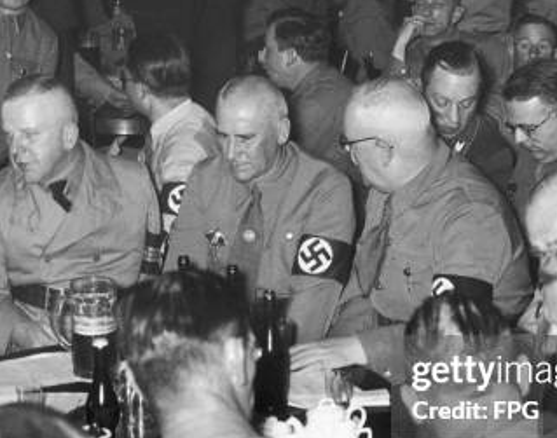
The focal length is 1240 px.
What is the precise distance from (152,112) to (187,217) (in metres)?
0.80

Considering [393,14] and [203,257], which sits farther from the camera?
[393,14]

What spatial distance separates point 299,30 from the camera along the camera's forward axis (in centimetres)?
577

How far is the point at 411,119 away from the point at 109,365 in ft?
4.52

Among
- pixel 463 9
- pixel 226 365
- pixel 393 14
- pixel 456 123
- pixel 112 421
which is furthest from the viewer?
pixel 393 14

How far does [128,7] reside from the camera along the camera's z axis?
23.6ft

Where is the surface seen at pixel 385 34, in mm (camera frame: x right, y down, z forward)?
(673, -1168, 7852)

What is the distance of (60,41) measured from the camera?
269 inches

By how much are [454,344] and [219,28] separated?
490 centimetres

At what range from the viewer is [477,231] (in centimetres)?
390

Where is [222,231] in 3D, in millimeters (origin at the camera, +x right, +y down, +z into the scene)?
(-203, 45, 4515)

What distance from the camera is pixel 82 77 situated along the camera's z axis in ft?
23.0

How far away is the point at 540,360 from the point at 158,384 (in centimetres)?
148

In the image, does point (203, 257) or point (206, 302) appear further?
point (203, 257)

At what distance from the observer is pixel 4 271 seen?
4193 mm

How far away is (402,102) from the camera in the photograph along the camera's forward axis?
13.0 ft

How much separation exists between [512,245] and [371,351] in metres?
0.72

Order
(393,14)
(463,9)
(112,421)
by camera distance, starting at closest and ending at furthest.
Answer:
1. (112,421)
2. (463,9)
3. (393,14)

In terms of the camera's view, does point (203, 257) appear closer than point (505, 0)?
Yes

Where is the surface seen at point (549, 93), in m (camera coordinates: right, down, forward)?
(1.00, -0.46, 4.58)

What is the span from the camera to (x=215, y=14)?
23.2 ft

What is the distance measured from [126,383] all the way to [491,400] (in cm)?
106

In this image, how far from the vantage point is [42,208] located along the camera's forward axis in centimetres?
426
